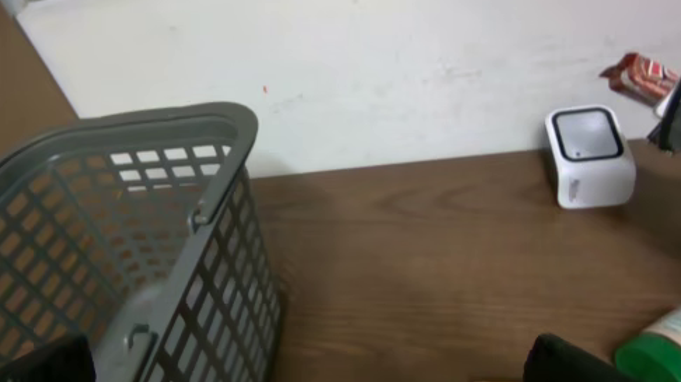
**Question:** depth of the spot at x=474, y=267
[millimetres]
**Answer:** 581mm

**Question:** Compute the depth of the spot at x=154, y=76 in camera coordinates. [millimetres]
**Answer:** 710mm

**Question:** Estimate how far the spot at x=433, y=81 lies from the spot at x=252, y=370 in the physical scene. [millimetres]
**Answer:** 467mm

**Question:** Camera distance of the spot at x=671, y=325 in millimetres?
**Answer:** 422mm

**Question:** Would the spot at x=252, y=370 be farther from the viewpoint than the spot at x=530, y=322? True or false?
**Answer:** False

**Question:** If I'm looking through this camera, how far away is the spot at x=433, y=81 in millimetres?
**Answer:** 678mm

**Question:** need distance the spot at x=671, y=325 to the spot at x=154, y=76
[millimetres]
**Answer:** 725mm

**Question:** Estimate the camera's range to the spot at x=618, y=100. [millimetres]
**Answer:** 668mm

